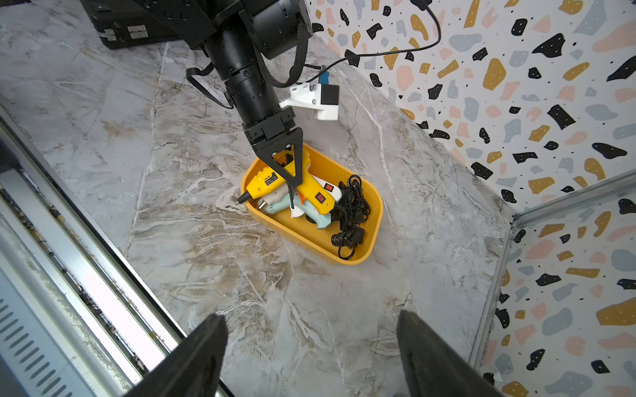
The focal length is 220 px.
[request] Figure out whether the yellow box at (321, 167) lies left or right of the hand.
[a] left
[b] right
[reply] b
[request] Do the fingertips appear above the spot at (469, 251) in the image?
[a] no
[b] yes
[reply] a
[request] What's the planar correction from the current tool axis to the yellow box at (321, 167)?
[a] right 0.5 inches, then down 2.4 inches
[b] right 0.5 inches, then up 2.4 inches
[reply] a
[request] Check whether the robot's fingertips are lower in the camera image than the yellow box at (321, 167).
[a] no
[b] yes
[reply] b
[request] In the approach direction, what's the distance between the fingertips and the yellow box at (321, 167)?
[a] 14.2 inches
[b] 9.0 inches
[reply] a
